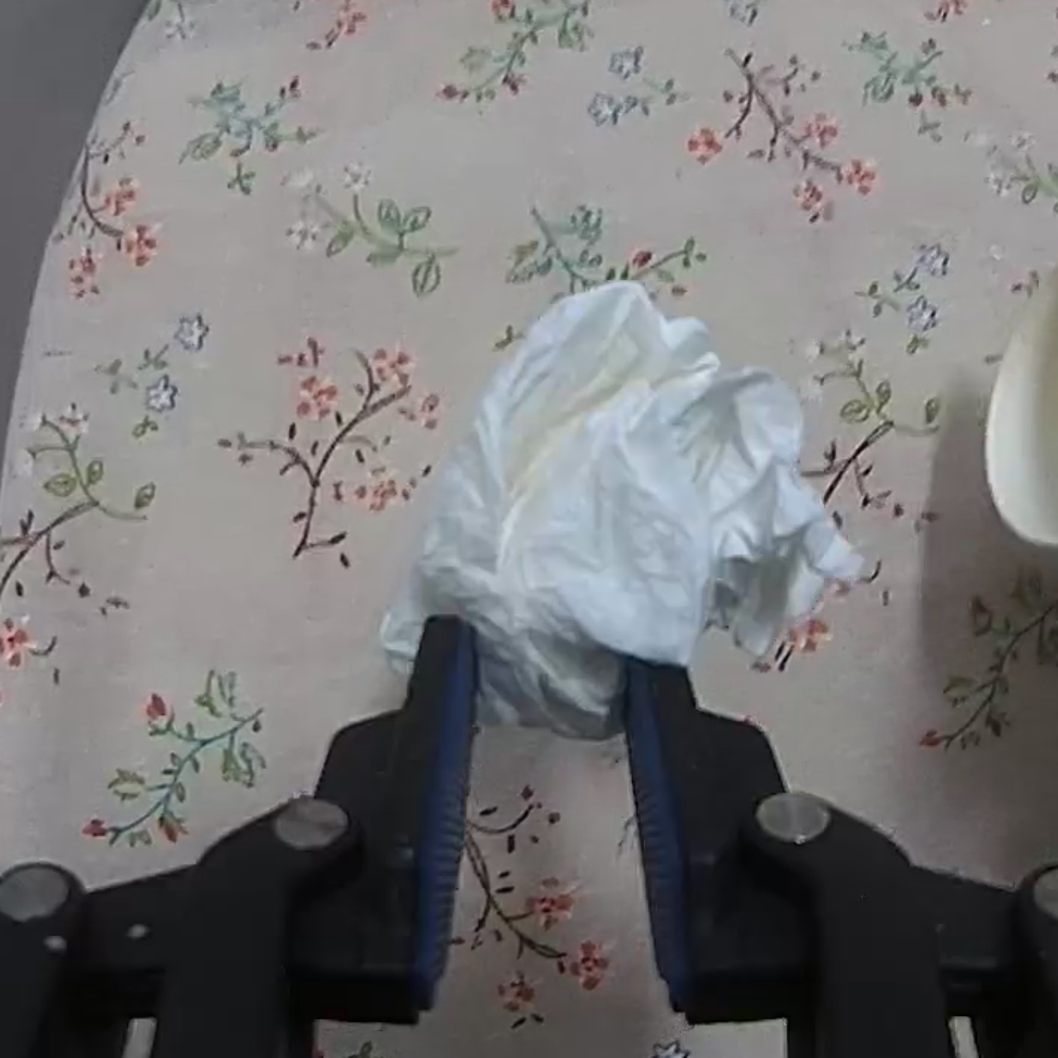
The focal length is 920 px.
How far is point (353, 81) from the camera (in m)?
0.249
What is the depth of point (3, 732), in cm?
17.7
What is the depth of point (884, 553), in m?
0.209
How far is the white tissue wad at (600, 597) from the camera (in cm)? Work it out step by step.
True size ≈ 5.5 cm
Edges: (522, 724), (743, 369)
Size in the image = √((743 - 522)² + (724 - 369)²) = 418 px
Depth = focal length · true size / size in the image = 920 · 5.5 / 418 = 12.1 cm
